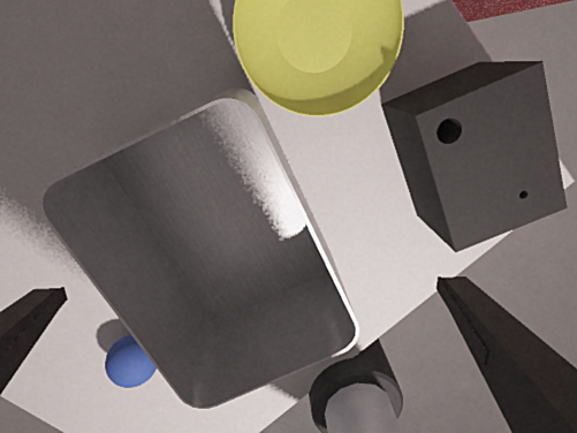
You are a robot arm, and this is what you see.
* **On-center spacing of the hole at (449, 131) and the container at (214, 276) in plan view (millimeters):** 162
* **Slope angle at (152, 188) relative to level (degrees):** 0
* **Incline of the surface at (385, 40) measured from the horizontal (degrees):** 46
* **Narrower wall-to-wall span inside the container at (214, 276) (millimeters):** 123
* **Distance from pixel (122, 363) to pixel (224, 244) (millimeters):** 123
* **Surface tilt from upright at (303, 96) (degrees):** 51
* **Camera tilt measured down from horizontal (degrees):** 69
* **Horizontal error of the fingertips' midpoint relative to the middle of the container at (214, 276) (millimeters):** 63
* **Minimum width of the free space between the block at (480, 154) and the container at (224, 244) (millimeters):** 79
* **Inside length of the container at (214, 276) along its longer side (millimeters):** 170
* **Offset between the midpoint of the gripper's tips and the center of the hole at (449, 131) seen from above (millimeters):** 118
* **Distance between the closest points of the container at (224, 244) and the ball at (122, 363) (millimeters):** 44
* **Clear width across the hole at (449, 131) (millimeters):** 16
